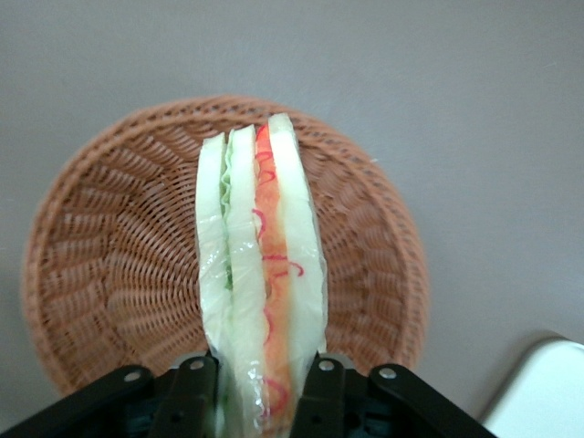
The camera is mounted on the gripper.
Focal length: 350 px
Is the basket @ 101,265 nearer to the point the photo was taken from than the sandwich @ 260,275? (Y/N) N
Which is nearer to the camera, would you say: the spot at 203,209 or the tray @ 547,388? the spot at 203,209
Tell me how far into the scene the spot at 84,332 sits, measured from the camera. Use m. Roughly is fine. 0.28 m
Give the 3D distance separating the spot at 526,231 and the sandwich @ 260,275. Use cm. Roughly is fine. 28 cm
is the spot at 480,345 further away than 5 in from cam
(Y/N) Y
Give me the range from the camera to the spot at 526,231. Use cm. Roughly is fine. 30 cm
